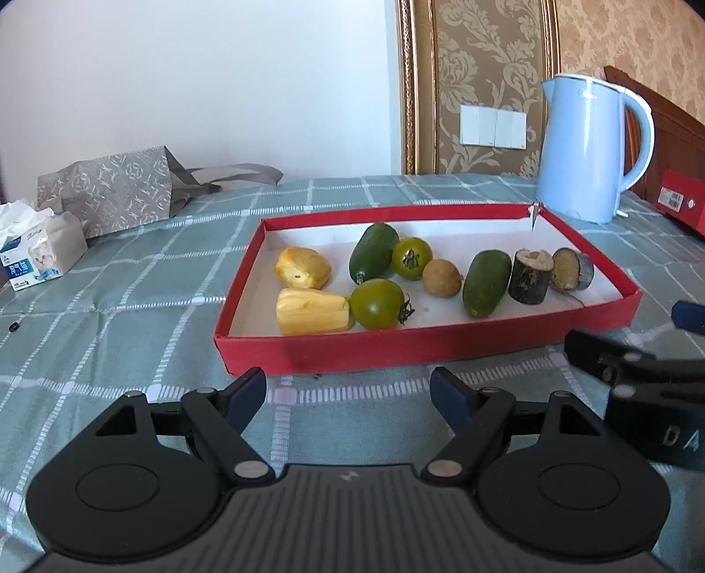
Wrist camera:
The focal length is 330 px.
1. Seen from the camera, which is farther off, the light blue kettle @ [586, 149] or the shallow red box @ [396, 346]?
light blue kettle
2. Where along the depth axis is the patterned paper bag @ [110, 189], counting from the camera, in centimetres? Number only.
41.0
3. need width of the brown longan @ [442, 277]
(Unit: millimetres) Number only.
32
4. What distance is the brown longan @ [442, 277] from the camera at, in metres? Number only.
0.240
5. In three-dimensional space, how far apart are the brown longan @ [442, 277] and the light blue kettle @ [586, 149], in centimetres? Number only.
38.3
